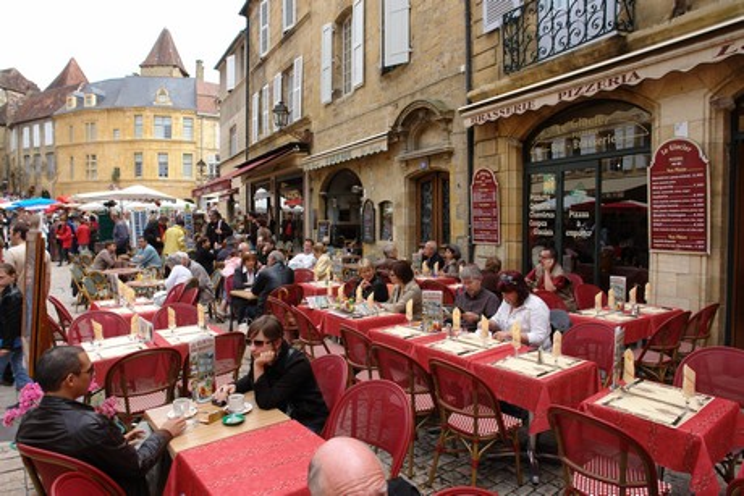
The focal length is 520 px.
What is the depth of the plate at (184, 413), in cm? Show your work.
Edge pixels: (166, 413), (197, 413)
Physical size ≈ 17.9 cm
Size in pixels = 197 - 166 = 31 px
Distance from the camera = focal length · physical size / size in pixels = 520 · 17.9 / 31 = 300.3 cm
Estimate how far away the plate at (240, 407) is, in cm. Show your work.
Edge pixels: (225, 405), (253, 407)
Physical size ≈ 16.5 cm
Size in pixels = √((253 - 225)² + (407 - 405)²) = 28 px
Distance from the camera = focal length · physical size / size in pixels = 520 · 16.5 / 28 = 306.4 cm
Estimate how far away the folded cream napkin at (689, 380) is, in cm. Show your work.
Edge pixels: (687, 364), (686, 397)
Physical size ≈ 20.0 cm
Size in pixels = √((687 - 686)² + (397 - 364)²) = 33 px
Distance from the camera = focal length · physical size / size in pixels = 520 · 20.0 / 33 = 315.2 cm
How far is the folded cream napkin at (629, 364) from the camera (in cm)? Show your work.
Edge pixels: (629, 348), (629, 384)
Physical size ≈ 24.1 cm
Size in pixels = 384 - 348 = 36 px
Distance from the camera = focal length · physical size / size in pixels = 520 · 24.1 / 36 = 348.1 cm
